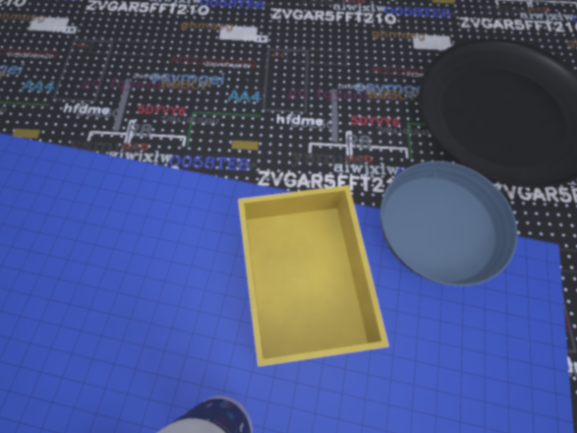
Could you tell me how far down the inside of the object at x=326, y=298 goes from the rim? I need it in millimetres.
33 mm
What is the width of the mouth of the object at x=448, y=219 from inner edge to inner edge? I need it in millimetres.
103 mm
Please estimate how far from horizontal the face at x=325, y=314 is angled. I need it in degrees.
0°
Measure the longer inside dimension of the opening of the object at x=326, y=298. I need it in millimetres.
111 mm
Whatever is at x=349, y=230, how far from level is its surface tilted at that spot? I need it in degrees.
89°
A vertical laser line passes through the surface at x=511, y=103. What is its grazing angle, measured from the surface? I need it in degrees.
90°
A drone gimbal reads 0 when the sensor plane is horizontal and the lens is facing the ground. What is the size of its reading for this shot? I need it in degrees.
23°
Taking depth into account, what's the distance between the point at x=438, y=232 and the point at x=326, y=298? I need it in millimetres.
110 mm
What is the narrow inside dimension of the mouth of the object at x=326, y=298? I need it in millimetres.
78 mm
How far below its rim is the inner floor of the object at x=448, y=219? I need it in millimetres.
17 mm
